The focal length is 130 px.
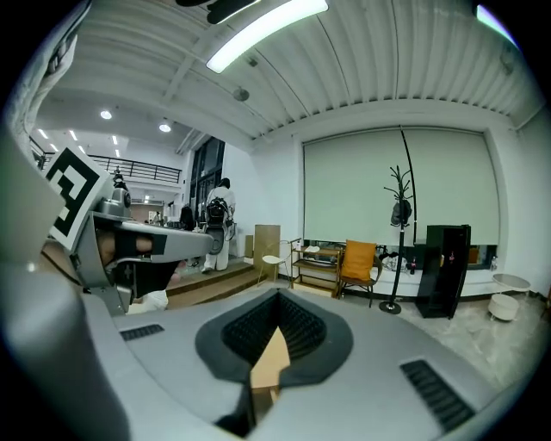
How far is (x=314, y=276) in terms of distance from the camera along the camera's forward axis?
6.436 ft

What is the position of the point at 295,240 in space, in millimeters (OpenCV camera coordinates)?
(271, 270, 1937)

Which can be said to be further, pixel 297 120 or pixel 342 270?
pixel 297 120

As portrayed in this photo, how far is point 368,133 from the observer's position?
1.64m

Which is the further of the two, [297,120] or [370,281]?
[297,120]

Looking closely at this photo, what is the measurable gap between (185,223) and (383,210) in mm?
6472

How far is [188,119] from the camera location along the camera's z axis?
1.55 m

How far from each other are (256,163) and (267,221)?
1.35 m

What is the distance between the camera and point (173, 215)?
19.127 ft

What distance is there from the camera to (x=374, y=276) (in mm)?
1462

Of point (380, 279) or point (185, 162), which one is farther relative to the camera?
point (185, 162)

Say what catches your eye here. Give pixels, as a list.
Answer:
- coat stand (398, 258)
- strip light (263, 30)

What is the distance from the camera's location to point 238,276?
215.7cm

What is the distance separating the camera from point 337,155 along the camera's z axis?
196.4 cm

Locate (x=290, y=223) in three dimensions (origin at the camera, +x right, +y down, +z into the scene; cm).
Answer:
(22.2, 1.3, 223.7)

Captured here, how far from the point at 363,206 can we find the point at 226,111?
108.44 inches

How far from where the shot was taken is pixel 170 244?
10.4cm

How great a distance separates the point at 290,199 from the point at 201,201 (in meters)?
4.17
